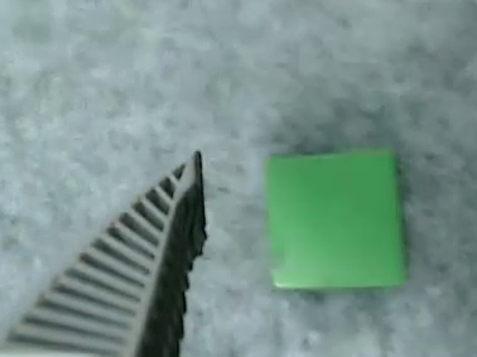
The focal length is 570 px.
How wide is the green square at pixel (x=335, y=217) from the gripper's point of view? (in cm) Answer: I'd say 3.6 cm.
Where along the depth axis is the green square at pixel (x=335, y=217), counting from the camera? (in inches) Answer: The camera is 5.9 in from the green square at pixel (x=335, y=217).
